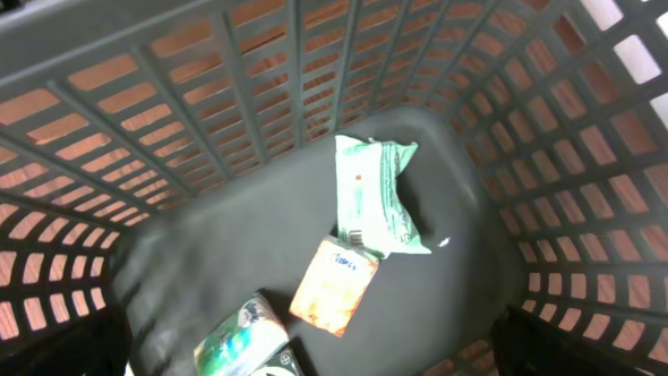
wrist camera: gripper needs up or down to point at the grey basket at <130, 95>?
up

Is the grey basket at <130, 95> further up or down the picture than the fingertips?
up

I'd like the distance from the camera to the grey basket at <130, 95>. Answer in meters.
0.177 m

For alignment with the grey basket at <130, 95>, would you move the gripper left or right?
left

